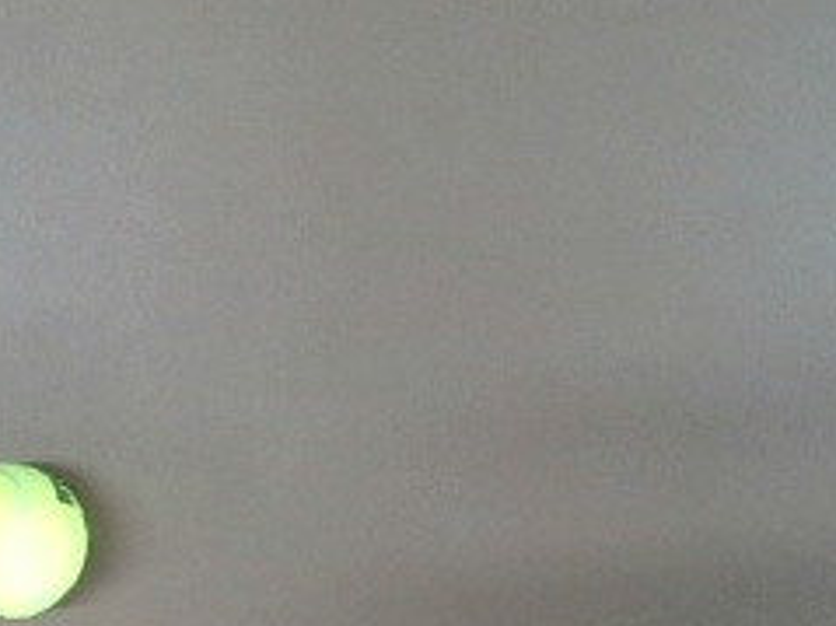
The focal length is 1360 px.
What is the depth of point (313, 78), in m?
0.609
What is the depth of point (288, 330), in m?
0.622
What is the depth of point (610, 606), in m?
0.635
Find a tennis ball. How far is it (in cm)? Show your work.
Location: (5, 540)
Endpoints: (6, 463), (6, 617)
Size in pixels = 617 - 463 = 154 px
Actual size ≈ 6.7 cm
Distance from the camera = focal length * actual size / size in pixels = 1360 * 6.7 / 154 = 59.2 cm
